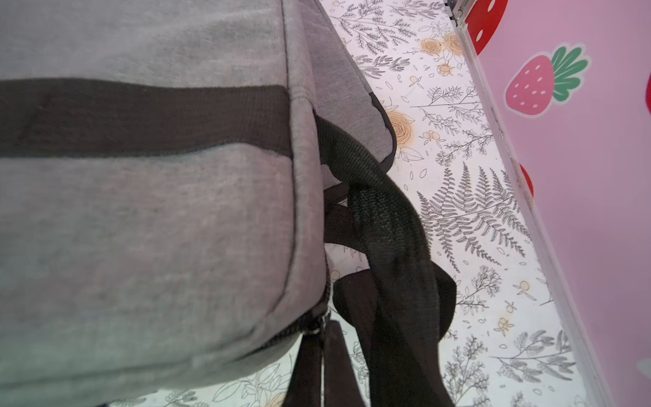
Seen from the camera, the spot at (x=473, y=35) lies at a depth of 392 millimetres.
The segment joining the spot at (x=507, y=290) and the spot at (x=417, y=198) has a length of 112 millimetres.
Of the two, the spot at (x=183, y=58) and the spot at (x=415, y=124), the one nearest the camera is the spot at (x=183, y=58).
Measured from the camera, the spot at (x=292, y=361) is 187 millimetres away.
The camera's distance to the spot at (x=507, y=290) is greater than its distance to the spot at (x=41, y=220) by 169 millimetres.
